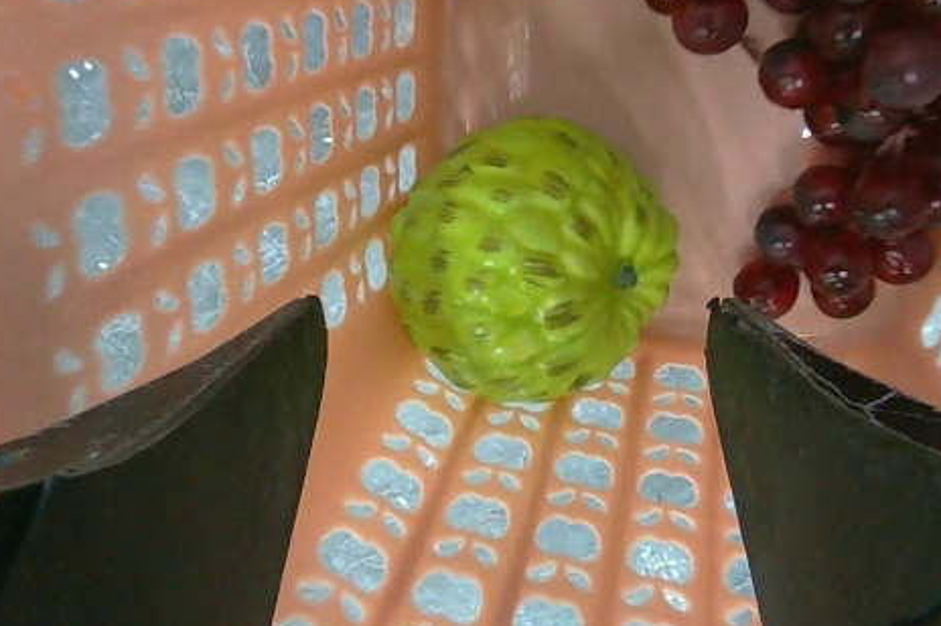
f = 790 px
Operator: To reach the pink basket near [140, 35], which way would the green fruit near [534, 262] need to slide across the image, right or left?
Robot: left
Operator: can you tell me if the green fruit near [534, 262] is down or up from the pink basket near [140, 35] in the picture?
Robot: down
